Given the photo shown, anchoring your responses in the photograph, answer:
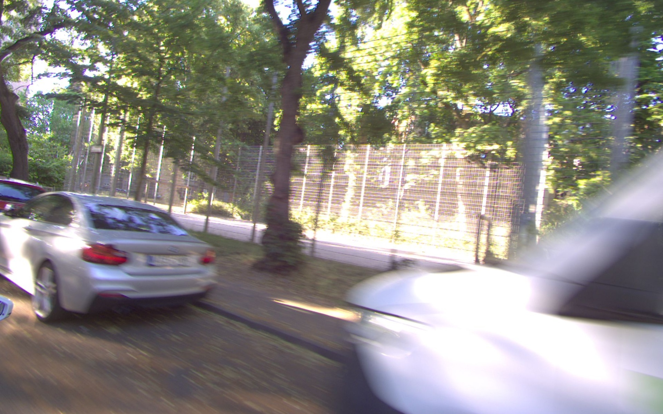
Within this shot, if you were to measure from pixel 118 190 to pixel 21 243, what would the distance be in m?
14.4

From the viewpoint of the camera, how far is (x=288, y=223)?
7535 mm

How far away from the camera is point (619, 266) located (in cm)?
106

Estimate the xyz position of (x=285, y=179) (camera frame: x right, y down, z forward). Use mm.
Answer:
(-1021, -763, 7354)

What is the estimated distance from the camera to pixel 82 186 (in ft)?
62.9

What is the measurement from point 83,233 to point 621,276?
176 inches

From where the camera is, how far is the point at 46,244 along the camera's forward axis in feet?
12.5

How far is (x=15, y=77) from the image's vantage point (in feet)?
57.5

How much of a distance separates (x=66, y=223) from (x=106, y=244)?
0.98 m

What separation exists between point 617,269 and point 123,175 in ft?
63.4

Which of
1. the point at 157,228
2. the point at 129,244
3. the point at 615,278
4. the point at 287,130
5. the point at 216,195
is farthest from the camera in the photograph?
the point at 216,195

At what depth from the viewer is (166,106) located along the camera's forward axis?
1022 centimetres

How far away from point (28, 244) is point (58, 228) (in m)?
0.49

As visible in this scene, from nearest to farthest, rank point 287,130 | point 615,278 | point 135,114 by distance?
point 615,278 → point 287,130 → point 135,114

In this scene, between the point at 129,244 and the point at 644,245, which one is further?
the point at 129,244

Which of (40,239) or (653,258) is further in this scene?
(40,239)

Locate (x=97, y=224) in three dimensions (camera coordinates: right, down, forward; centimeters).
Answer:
(-265, 8, 383)

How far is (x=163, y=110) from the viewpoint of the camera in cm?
1043

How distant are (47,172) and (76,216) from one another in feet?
87.2

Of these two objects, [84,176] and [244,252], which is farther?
[84,176]

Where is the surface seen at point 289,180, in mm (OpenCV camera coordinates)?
(-935, -754, 7398)

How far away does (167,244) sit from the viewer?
3960 millimetres

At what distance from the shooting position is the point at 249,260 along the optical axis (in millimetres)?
8003
